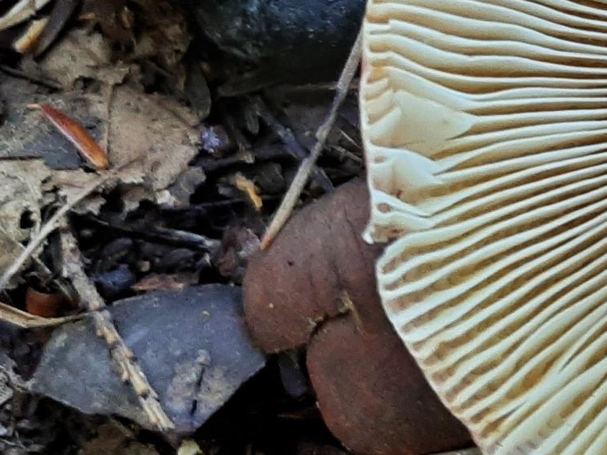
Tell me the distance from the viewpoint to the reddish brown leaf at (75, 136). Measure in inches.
About 4.2in
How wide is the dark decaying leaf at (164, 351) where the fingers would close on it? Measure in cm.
About 1.0cm
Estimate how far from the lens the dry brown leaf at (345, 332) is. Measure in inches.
About 3.9in
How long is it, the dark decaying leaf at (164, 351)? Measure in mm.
About 15mm
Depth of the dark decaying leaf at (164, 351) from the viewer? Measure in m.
About 0.101m
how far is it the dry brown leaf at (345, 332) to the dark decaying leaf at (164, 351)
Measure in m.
About 0.013m
